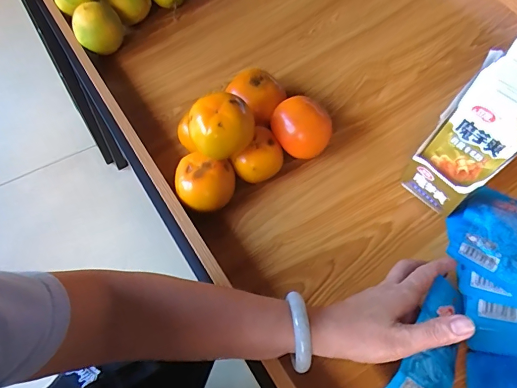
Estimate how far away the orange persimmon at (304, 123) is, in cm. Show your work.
Opposite edges: (301, 95), (301, 159)
Actual size ≈ 8.5 cm
Size in the image = 159 - 95 = 64 px
Focal length ≈ 390 px
Depth = focal length * actual size / size in the image = 390 * 8.5 / 64 = 51.8 cm
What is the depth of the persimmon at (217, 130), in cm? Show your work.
Opposite edges: (220, 91), (220, 160)
Actual size ≈ 8.8 cm
Size in the image = 160 - 91 = 69 px
Depth = focal length * actual size / size in the image = 390 * 8.8 / 69 = 49.7 cm
